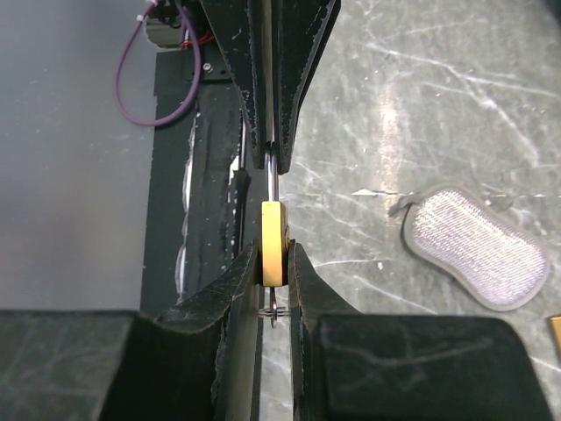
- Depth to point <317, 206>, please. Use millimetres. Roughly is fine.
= 417
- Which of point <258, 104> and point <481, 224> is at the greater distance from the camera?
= point <481, 224>
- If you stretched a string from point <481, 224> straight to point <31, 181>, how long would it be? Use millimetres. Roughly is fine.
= 579
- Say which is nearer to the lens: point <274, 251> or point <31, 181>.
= point <274, 251>
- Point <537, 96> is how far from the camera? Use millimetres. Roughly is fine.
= 404
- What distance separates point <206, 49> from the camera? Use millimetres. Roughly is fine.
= 463
